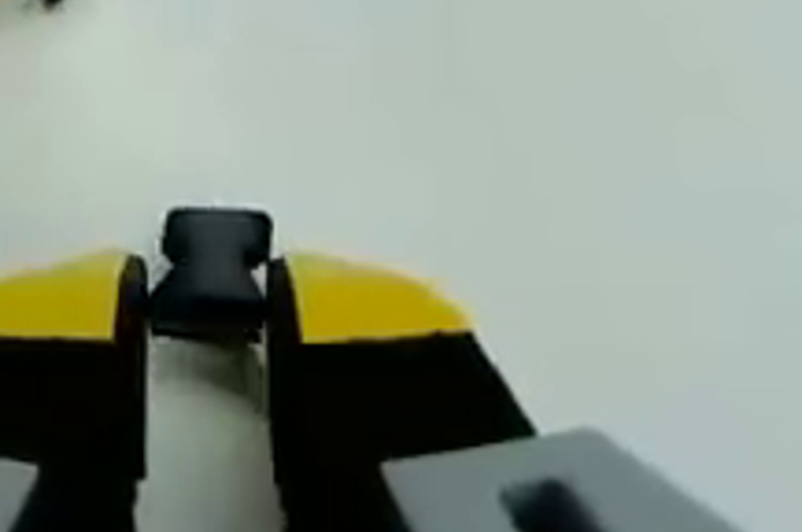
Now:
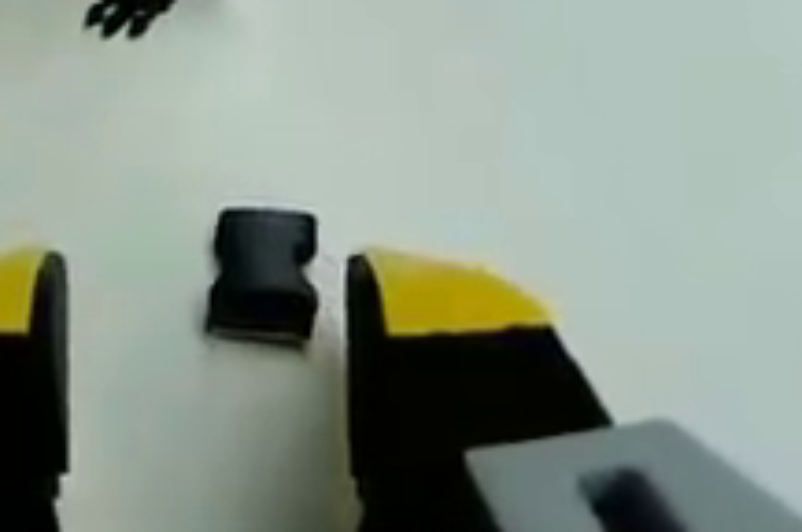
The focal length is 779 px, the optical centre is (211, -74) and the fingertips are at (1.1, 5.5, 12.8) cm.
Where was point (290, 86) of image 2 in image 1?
[174, 78]
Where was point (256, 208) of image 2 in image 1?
[203, 207]
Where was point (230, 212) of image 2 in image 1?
[178, 211]
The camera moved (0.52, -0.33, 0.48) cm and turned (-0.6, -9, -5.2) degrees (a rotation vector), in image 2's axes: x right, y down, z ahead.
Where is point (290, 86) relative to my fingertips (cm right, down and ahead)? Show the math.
Match in image 1: (174, 78)
Lens distortion: too large to triangulate
Depth by eye ≈ 20.5 cm
Right of the camera = (x − centre x) × depth ÷ focal length = (290 − 211) × 20.5 ÷ 779 = 2.1 cm
Down from the camera = (y − centre y) × depth ÷ focal length = (86 − (-74)) × 20.5 ÷ 779 = 4.2 cm
Offset = (right, down, depth) − fingertips = (2.1, 4.2, 20.5) − (1.1, 5.5, 12.8) = (1.0, -1.3, 7.7) cm
Would closing now pinch that exact spot? no
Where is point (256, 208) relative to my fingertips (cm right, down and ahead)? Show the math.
Match in image 1: (203, 207)
Lens distortion: too large to triangulate
Depth by eye ≈ 15.0 cm
Right of the camera ≈ 0.9 cm
Down from the camera ≈ 5.7 cm
Offset = (right, down, depth) − fingertips = (0.9, 5.7, 15.0) − (1.1, 5.5, 12.8) = (-0.2, 0.2, 2.2) cm
Would closing now pinch that exact spot? no
